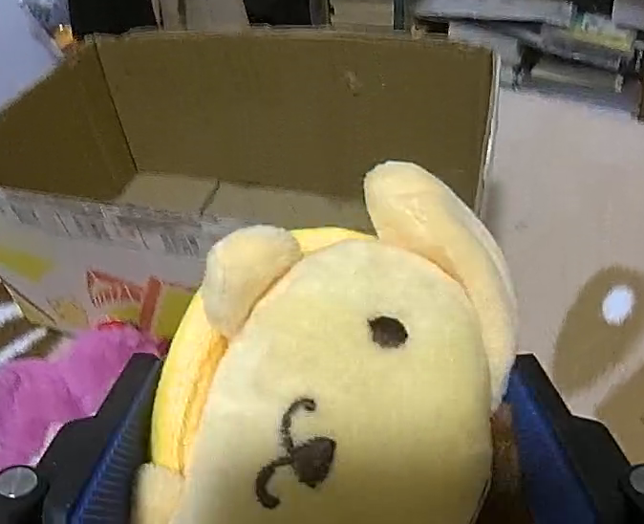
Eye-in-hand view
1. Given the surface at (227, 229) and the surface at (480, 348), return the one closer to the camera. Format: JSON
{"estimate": "surface at (480, 348)"}
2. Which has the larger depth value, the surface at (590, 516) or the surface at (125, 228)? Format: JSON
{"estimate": "surface at (125, 228)"}
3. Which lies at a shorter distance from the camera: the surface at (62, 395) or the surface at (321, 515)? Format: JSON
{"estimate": "surface at (321, 515)"}
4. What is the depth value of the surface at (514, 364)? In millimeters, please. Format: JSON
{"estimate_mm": 111}
